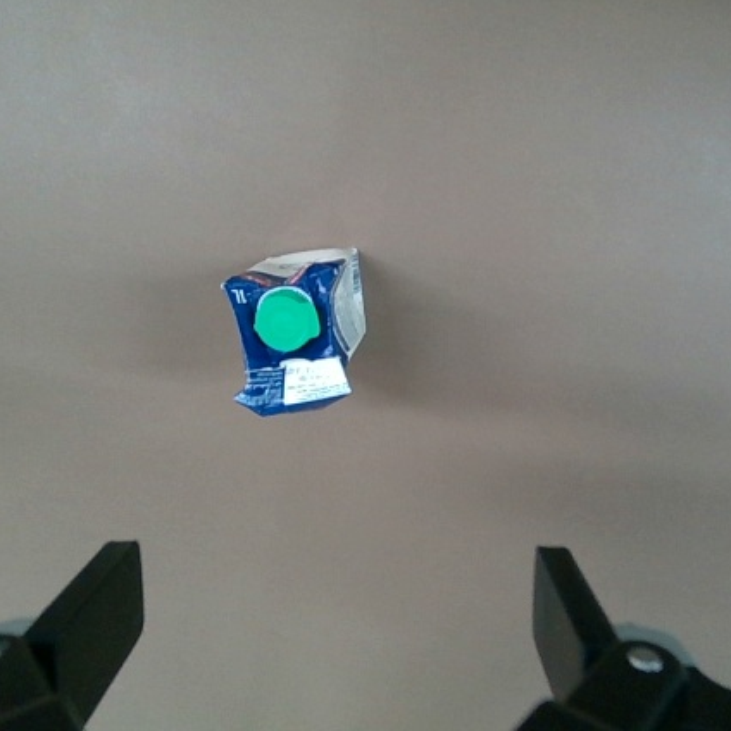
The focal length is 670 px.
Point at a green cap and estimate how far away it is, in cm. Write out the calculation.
Pixel: (287, 318)
Opposite edges: (271, 290), (300, 347)
Span in the image = √((300 - 271)² + (347 - 290)²) = 64 px
Actual span ≈ 3.3 cm
Distance = focal length × actual span / span in the image = 670 × 3.3 / 64 = 34.5 cm
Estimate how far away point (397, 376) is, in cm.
55.6
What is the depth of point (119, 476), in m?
0.573
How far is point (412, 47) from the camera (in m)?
0.512
